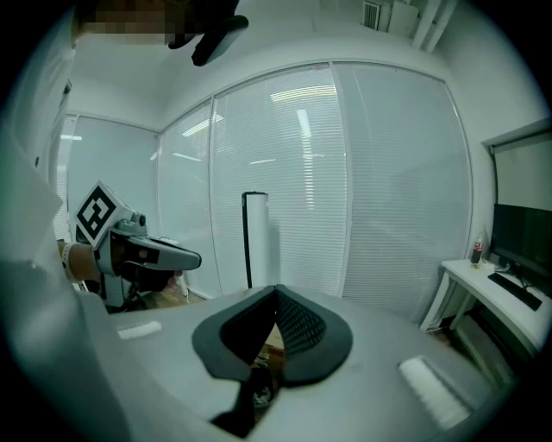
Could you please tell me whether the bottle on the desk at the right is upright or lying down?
The bottle is standing upright.
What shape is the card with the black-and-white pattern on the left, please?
It is a square, tilted so that it looks like a diamond.
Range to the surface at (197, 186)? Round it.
119cm
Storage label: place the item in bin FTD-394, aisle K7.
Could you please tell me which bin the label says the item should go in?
Bin FTD-394.
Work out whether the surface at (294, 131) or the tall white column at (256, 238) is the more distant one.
the surface at (294, 131)
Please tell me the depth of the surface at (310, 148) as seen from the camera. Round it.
82cm
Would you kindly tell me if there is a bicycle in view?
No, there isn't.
